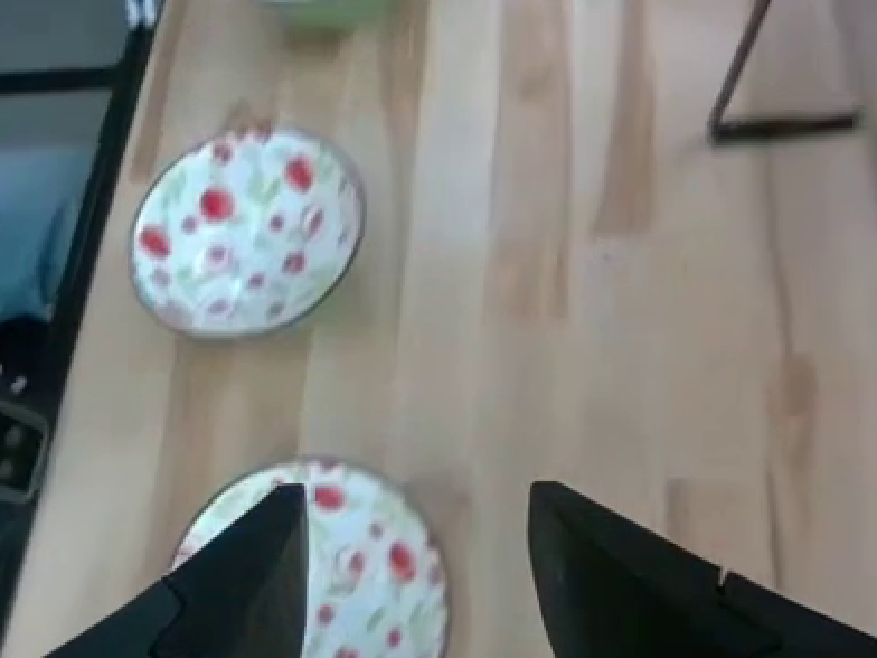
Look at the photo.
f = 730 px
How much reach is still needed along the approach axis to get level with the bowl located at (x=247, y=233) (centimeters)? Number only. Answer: 31.9
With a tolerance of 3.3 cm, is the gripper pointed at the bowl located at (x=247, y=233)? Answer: no
